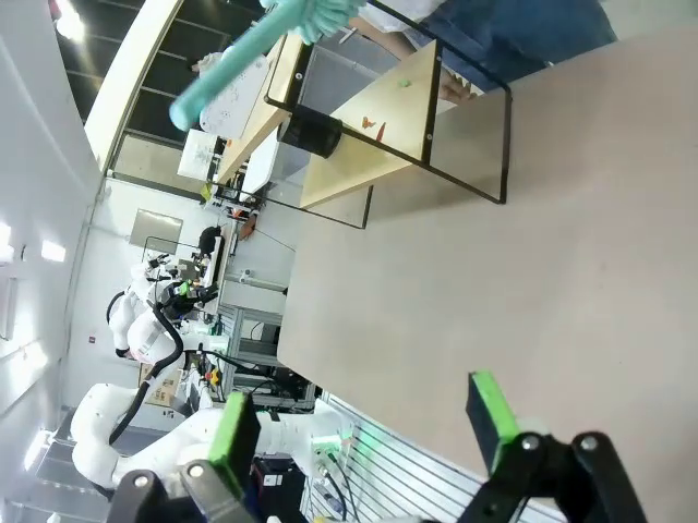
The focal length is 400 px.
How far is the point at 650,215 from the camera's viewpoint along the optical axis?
336 mm

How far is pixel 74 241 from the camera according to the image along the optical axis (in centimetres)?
449.8

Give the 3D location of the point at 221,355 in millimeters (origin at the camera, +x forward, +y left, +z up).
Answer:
(2246, 769, -521)

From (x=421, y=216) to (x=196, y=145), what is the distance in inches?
193.23

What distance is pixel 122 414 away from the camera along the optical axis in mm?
864

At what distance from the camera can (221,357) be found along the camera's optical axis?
88.39 inches

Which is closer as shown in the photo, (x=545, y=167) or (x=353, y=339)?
(x=545, y=167)

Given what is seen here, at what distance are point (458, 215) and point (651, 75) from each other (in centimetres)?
37.4

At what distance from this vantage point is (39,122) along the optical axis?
90.94 inches

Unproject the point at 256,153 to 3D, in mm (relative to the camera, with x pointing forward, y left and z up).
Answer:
(2211, 549, 685)

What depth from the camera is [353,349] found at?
0.815 m

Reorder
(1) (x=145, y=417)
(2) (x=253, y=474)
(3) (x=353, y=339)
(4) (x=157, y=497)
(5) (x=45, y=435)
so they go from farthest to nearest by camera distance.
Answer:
(1) (x=145, y=417) → (5) (x=45, y=435) → (2) (x=253, y=474) → (3) (x=353, y=339) → (4) (x=157, y=497)

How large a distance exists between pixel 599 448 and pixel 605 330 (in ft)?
1.174

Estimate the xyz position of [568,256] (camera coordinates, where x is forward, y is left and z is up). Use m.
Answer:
(0.428, -0.266, 0.015)

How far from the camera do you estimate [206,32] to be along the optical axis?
5.593 metres

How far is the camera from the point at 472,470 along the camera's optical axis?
47.5cm

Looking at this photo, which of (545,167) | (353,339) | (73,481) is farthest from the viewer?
(73,481)

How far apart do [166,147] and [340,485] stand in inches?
237.31

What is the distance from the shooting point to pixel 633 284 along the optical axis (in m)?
0.345

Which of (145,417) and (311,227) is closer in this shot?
(311,227)

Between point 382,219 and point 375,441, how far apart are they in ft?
1.737

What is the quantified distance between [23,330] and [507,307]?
4261mm

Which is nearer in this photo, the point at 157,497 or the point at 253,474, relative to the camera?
the point at 157,497
